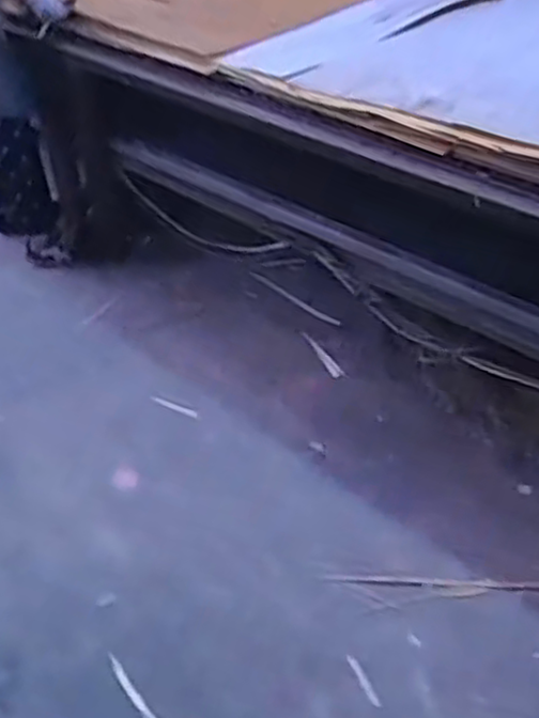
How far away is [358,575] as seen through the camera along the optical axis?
64.09 inches

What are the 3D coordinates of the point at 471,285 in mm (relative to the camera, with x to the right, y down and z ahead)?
(446, -162, 1690)

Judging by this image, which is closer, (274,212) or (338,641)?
(338,641)

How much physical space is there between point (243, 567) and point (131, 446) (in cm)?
46.6

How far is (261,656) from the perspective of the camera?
4.965 feet

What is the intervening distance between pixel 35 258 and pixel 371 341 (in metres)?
1.25

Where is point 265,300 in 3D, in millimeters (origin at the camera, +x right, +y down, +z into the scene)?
(-11, -185, 2468)

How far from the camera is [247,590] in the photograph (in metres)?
1.68

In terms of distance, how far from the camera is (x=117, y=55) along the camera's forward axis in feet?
7.89

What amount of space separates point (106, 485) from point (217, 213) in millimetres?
901

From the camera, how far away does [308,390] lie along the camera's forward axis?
7.142 feet

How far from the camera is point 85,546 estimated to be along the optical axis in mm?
1751

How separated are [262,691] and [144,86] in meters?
1.67

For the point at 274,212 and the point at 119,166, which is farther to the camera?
the point at 119,166

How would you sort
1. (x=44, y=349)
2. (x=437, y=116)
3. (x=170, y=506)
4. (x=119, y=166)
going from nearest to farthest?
(x=437, y=116), (x=170, y=506), (x=44, y=349), (x=119, y=166)

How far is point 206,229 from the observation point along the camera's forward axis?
7.959 feet

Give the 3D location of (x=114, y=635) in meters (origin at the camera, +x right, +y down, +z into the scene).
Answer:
(-0.315, 0.566, 1.602)

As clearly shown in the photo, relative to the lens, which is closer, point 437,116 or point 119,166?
point 437,116

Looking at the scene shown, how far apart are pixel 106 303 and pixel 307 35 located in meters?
1.03

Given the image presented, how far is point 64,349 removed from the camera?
236.6 centimetres

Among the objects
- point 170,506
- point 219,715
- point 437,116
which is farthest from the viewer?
point 170,506

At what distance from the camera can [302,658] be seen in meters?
1.49

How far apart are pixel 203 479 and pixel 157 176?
3.498 feet
